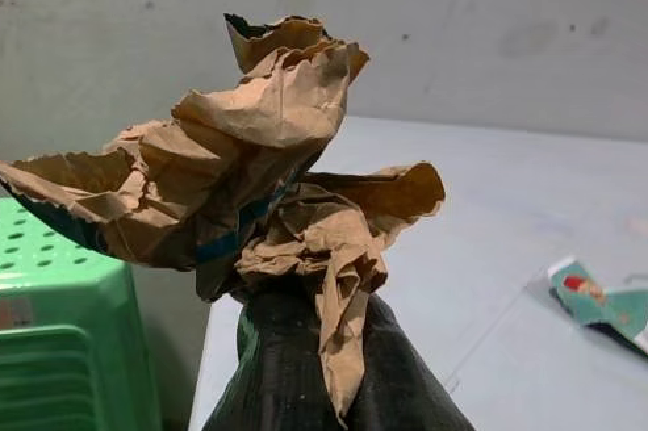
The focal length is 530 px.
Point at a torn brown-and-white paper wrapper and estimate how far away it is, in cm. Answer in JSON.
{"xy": [209, 192], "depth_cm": 9.7}
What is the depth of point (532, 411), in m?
0.242
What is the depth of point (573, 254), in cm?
40.1
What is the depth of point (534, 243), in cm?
41.3
